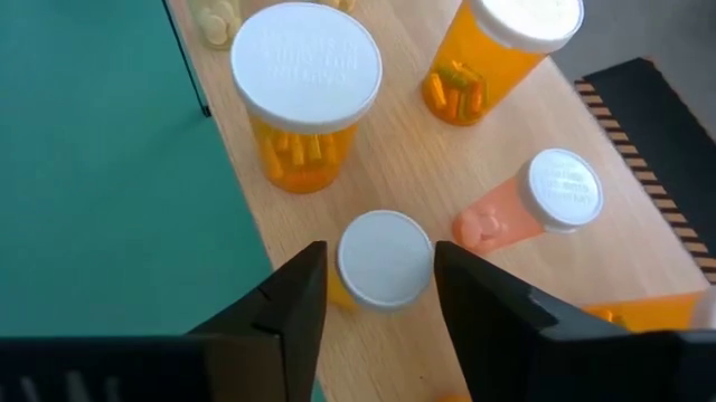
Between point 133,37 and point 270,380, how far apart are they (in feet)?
1.271

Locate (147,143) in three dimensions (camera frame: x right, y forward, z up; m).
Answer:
(-0.177, 0.307, 0.049)

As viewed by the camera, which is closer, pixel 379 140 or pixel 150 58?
pixel 379 140

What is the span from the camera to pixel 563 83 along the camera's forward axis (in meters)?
0.212

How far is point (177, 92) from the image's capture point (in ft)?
1.071

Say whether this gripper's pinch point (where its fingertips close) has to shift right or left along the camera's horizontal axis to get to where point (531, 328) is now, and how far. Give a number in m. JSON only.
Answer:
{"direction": "right", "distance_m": 0.019}

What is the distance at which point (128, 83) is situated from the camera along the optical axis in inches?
12.66

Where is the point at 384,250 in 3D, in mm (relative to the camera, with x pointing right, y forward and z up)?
(8, 100, -14)

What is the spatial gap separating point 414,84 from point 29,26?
14.22 inches

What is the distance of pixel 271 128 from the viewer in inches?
4.28

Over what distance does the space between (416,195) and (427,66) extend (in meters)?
0.077

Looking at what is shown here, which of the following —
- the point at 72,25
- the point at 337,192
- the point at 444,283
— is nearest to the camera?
the point at 444,283

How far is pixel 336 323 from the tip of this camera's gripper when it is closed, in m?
0.054

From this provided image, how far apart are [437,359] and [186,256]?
0.707ft

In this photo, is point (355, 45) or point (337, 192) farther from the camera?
point (337, 192)

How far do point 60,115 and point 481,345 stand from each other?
0.370 m

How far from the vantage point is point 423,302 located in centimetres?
15.6

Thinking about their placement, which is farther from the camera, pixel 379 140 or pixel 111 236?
pixel 111 236

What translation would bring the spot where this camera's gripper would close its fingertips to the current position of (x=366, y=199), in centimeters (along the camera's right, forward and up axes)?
(-0.6, 5.8, 1.9)

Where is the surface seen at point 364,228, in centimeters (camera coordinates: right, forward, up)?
(0.2, 10.2, -0.8)

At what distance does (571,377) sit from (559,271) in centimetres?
13.7

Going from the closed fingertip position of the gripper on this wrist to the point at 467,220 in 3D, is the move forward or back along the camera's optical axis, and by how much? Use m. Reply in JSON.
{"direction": "forward", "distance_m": 0.049}

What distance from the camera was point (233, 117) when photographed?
0.170 metres

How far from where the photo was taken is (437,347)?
0.496ft

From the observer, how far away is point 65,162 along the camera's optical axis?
0.955 ft

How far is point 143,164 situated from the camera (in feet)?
0.988

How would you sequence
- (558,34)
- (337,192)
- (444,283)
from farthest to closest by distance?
(337,192) → (558,34) → (444,283)
